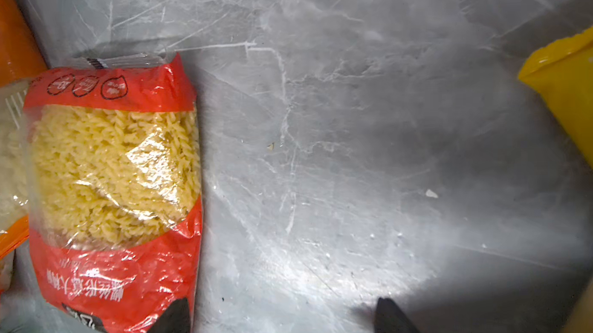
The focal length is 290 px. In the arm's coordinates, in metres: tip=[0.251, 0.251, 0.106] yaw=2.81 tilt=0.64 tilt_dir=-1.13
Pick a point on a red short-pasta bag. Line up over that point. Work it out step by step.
Red short-pasta bag: at (112, 130)
Going straight down, the gripper lands at: (347, 231)
Offset right in the picture ≈ -0.155 m
Offset up in the picture ≈ 0.061 m
Picture right, in the arm's axes = (cos(yaw), sin(yaw)) = (cos(2.81), sin(2.81)) = (-0.946, 0.326)
Picture up, in the arm's axes = (-sin(yaw), cos(yaw)) = (-0.326, -0.946)
Move = offset right × picture right + offset up × picture up = -0.155 × (-0.946, 0.326) + 0.061 × (-0.326, -0.946) = (0.127, -0.108) m
Goal = tip + move = (0.251, 0.251) + (0.127, -0.108) = (0.378, 0.143) m
Distance to move = √(0.127² + (-0.108)²) = 0.167 m
Lined up before the move (within 0.02 m)? 0.167 ≥ 0.02, so no
